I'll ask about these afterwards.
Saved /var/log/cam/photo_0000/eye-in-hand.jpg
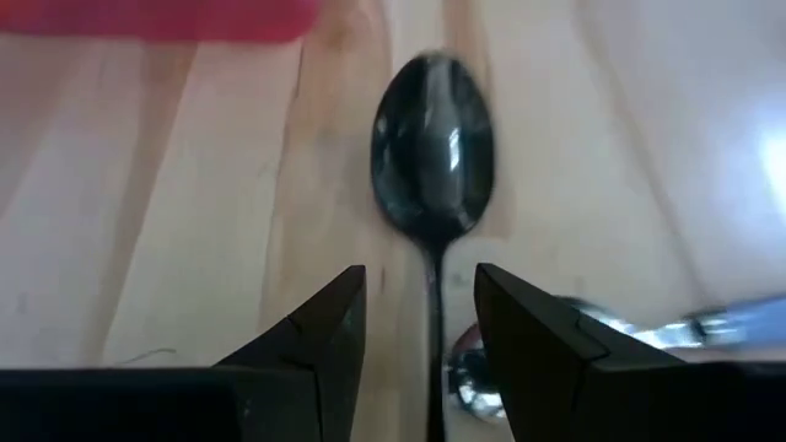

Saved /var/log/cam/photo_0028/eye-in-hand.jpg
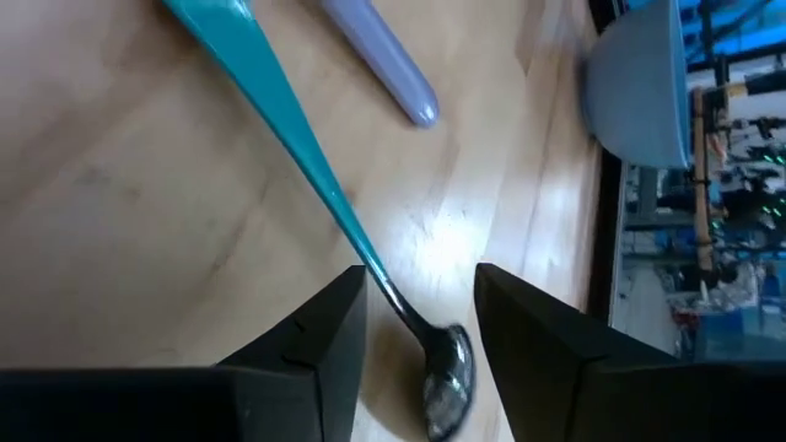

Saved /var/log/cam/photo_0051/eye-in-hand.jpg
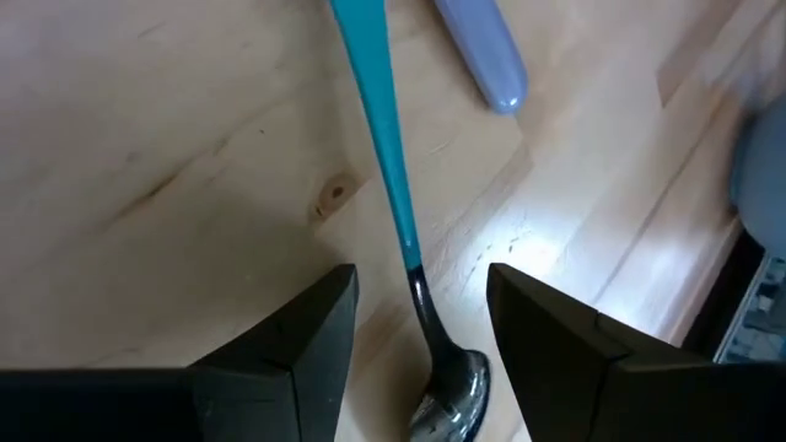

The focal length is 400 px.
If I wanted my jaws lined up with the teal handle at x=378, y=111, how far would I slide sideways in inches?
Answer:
left 0.5 inches
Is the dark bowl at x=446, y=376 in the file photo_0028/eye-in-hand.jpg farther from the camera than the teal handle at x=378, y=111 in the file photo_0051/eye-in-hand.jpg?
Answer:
yep
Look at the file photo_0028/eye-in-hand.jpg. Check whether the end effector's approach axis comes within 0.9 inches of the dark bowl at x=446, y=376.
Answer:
nope
